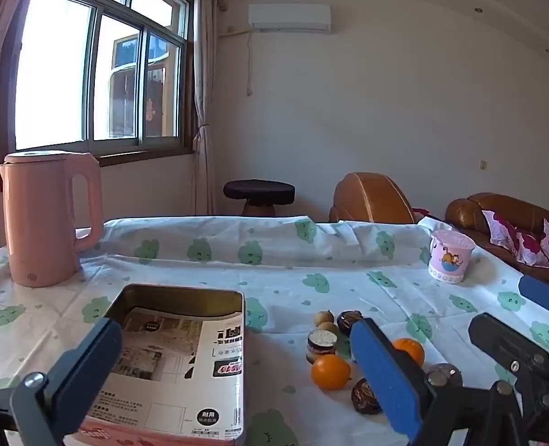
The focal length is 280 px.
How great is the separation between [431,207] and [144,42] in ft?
9.51

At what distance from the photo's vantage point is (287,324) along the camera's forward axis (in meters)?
0.33

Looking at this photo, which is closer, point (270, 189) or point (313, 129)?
point (270, 189)

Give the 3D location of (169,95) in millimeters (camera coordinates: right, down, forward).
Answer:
(-868, -1122, 2094)

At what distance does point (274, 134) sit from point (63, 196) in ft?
7.80

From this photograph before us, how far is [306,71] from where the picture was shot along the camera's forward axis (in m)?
2.36

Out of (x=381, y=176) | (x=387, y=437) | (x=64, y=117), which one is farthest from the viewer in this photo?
(x=381, y=176)

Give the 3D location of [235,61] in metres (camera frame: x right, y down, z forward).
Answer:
(-0.328, -1.609, 2.411)

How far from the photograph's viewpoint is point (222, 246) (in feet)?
1.63

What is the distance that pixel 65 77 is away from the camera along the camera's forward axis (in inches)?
38.79

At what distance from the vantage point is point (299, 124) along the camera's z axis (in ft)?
8.23

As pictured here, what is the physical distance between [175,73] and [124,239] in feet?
7.12

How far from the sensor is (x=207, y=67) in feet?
6.97

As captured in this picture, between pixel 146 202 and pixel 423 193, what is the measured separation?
2.49 m

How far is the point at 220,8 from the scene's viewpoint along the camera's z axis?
2209mm

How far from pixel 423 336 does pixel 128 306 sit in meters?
0.39

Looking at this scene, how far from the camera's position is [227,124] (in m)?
2.58

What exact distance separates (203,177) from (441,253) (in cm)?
220.7

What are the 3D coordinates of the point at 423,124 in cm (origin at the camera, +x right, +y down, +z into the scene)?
(147.8, -96.1, 231.7)

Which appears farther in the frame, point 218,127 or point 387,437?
point 218,127

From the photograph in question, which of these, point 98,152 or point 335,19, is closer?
point 98,152

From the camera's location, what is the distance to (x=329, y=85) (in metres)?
2.37

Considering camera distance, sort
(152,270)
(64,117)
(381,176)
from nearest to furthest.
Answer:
(152,270) → (64,117) → (381,176)
